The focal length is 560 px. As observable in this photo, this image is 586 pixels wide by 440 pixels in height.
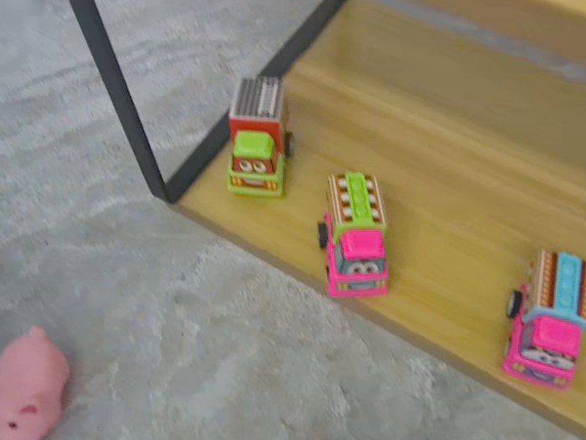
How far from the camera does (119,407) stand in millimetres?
262

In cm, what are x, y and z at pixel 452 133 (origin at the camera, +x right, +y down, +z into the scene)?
(9.4, -4.6, 33.1)

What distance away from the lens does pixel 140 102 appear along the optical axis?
37.7 centimetres

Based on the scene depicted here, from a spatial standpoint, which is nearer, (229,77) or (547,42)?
(547,42)

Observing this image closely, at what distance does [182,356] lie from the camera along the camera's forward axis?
0.901 feet

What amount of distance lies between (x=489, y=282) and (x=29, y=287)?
23.7 cm

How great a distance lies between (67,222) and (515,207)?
0.247 m

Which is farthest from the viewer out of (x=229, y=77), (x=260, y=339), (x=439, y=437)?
(x=229, y=77)

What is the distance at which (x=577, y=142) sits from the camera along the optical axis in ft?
1.056

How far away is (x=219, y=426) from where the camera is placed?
0.833 ft

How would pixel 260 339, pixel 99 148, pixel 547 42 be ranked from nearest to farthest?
pixel 547 42 < pixel 260 339 < pixel 99 148

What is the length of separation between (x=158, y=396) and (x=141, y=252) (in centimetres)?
7.9

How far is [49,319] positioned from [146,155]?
93 millimetres

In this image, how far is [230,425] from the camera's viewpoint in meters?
0.254

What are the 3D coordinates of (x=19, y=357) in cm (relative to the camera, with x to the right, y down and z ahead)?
(-12.0, 5.8, 25.3)

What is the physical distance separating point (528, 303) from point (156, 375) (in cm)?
17.6

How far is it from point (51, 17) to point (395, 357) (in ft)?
1.102

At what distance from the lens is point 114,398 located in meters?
0.265

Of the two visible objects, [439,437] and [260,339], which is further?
[260,339]

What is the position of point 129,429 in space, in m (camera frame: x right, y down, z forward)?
(-0.075, 0.091, 0.256)

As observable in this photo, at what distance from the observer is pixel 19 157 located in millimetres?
356

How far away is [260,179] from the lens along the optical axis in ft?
0.992
